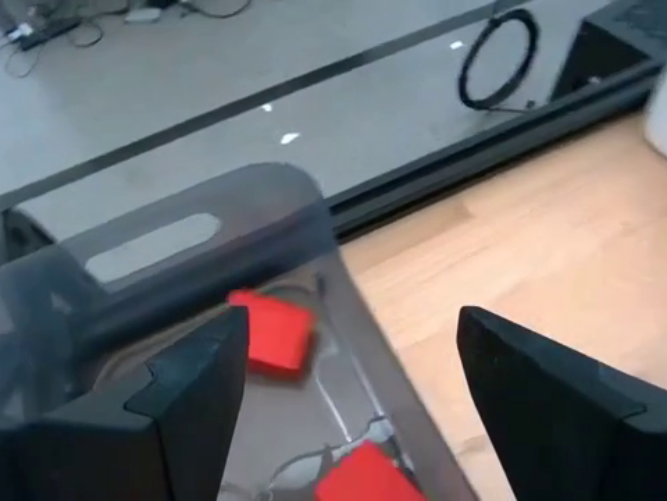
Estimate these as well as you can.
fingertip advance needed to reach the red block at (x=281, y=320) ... 8.7 cm
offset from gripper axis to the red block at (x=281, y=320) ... Left 2.4 cm and down 4.3 cm
